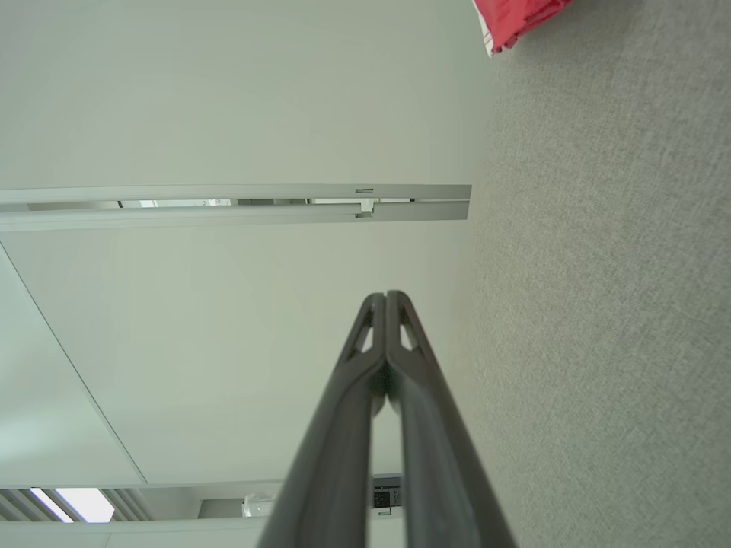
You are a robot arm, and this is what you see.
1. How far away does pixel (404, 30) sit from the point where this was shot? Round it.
0.61 m
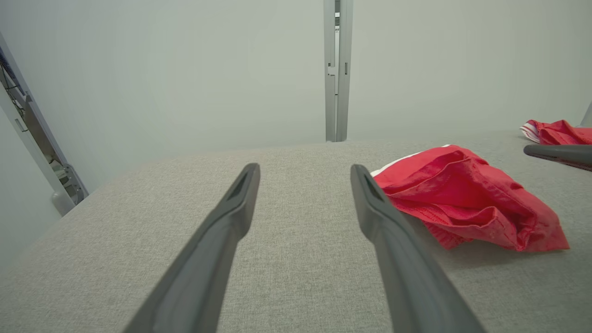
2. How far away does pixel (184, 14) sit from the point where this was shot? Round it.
0.63 m
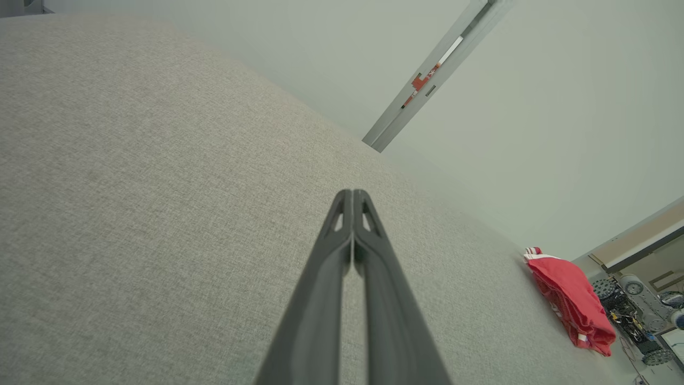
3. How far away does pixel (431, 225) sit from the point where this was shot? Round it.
0.40 m
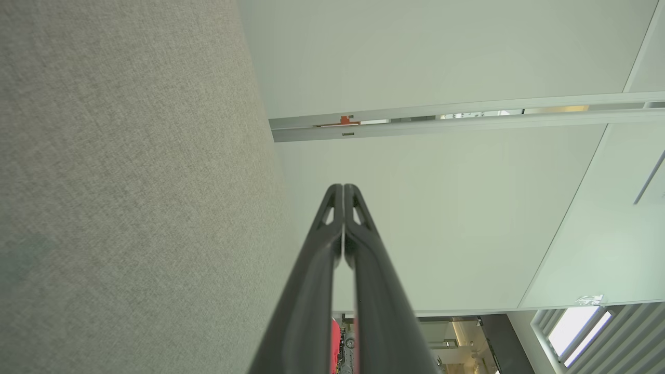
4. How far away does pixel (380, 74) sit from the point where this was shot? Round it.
0.66 m
